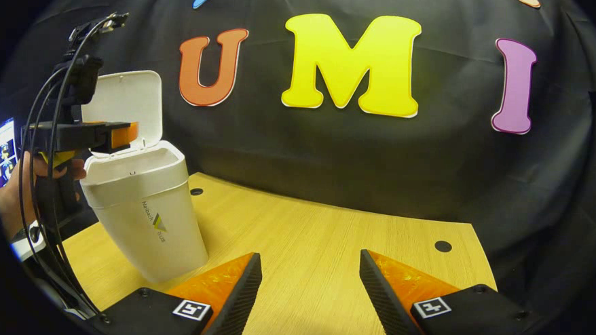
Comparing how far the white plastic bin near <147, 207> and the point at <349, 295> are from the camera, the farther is the point at <349, 295>.
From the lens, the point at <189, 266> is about 37.3 centimetres away.
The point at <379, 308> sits 9.2 centimetres from the camera.
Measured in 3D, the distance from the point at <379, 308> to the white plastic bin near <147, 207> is 33.5 centimetres.
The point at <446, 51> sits 35.4 centimetres from the camera.
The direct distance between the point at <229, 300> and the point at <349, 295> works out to 37.3 centimetres.
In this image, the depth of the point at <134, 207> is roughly 25.6 centimetres.
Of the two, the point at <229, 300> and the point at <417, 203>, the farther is the point at <417, 203>.
